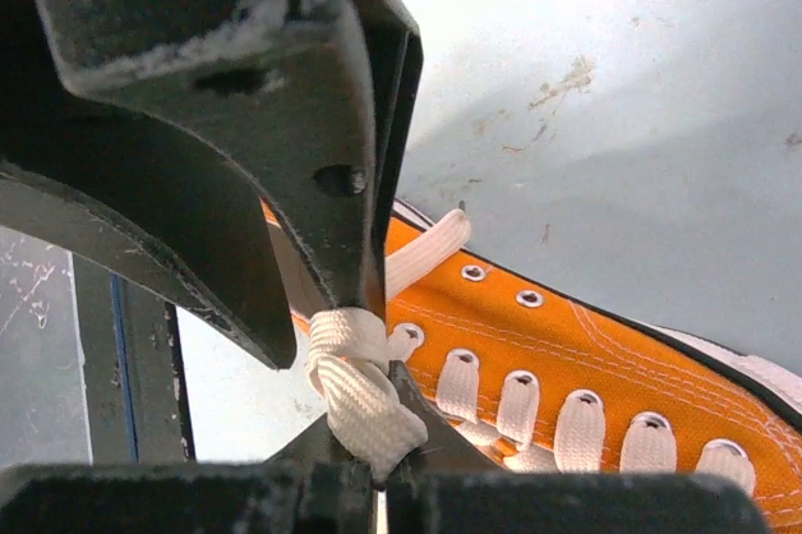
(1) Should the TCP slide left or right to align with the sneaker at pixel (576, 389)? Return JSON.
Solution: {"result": "right"}
